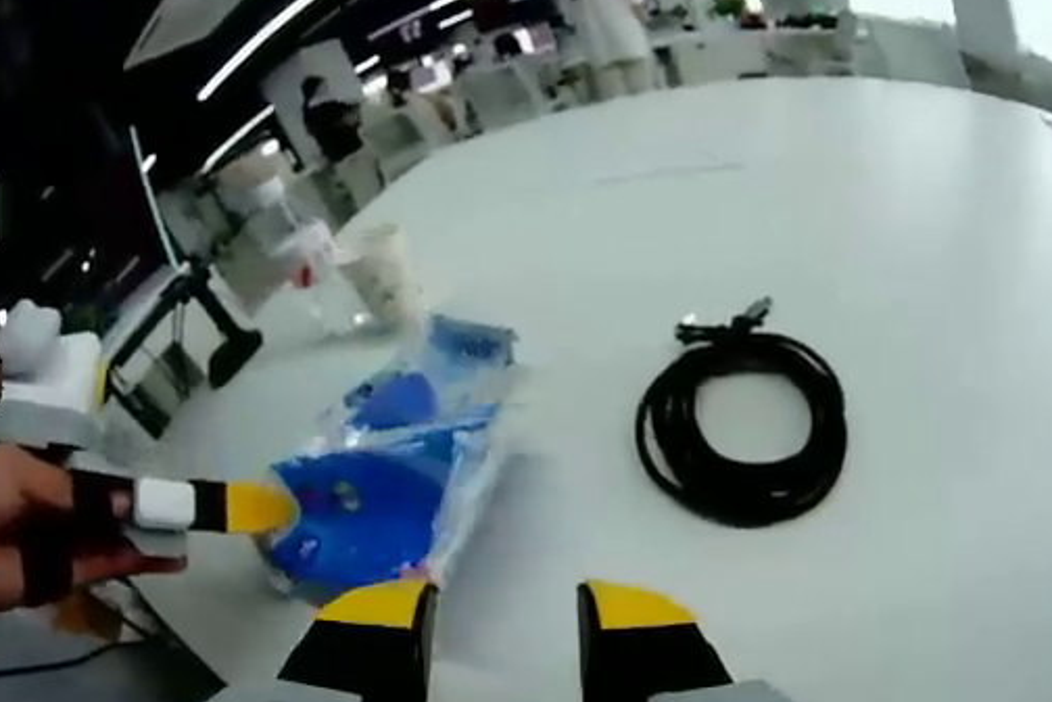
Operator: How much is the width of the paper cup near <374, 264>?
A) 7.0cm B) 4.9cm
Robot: B)
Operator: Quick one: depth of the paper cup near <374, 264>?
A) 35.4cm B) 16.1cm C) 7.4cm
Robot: A)
